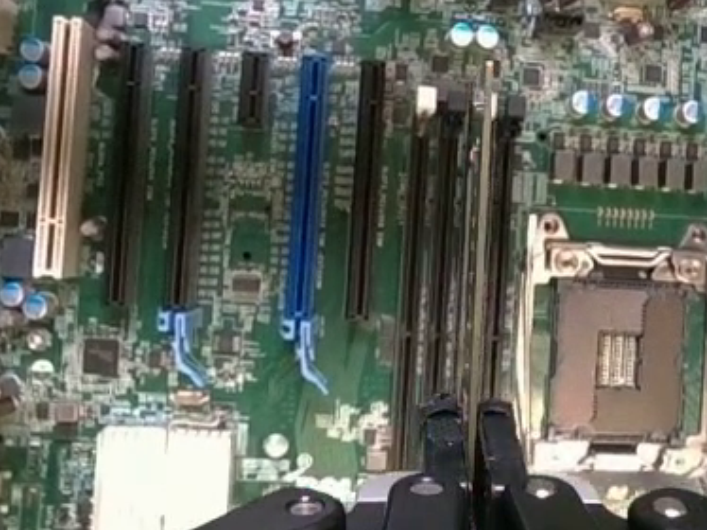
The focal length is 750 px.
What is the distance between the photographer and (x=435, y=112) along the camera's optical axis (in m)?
0.255

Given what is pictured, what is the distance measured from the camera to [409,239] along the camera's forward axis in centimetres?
26.0

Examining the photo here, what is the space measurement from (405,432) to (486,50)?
13.9 centimetres

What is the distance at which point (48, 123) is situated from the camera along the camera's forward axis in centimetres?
24.5

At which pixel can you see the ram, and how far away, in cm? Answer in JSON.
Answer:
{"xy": [479, 233], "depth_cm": 26.1}

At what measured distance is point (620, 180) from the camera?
260 mm

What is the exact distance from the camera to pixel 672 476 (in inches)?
10.33

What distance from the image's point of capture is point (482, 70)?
0.262 m

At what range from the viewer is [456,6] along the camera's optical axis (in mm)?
261

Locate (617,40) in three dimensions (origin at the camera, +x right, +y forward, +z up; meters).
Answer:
(0.097, 0.263, 0.082)

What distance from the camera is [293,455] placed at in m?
0.266

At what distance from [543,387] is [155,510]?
0.139 meters

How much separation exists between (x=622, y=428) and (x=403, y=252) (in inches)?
3.99

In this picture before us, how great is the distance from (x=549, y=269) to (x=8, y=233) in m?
0.187

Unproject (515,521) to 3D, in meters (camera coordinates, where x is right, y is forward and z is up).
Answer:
(0.023, 0.107, -0.036)
